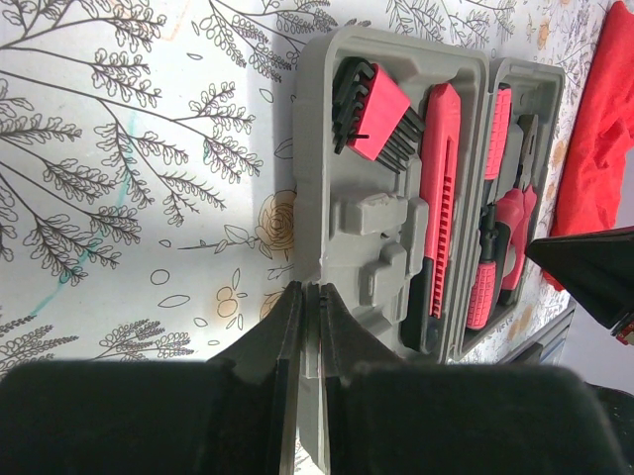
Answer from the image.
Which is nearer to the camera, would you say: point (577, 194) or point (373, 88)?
point (373, 88)

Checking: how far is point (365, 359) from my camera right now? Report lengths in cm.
7.8

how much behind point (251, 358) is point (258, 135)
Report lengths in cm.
6.4

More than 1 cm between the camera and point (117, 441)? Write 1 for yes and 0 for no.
1

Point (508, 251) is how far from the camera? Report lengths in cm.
29.3

